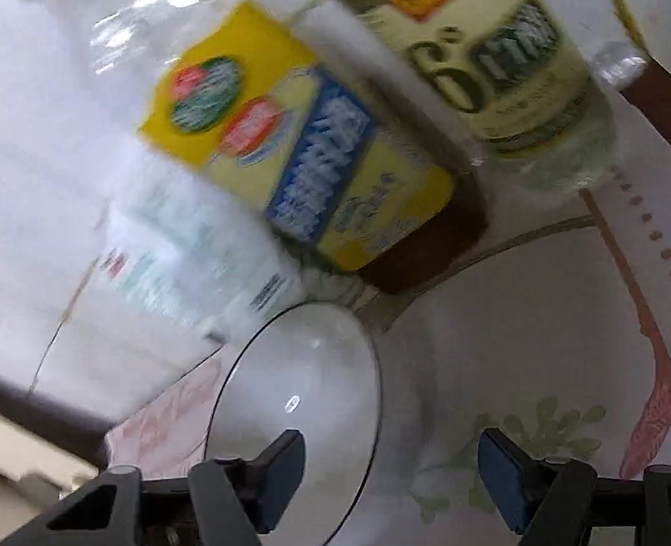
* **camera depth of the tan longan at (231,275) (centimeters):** Not in this picture
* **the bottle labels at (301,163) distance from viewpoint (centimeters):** 20
